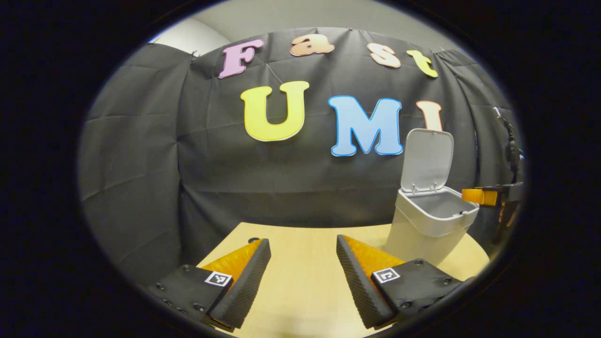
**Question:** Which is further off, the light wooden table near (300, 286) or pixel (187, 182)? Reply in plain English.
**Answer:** Pixel (187, 182) sits farther back.

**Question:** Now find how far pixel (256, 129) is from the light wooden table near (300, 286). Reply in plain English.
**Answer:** 794mm or so.

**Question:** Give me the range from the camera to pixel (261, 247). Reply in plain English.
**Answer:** Approximately 116mm.

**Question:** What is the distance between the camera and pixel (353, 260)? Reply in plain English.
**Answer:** 86mm or so.

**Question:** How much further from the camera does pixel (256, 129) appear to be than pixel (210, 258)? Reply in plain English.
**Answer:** It's 280mm farther away.

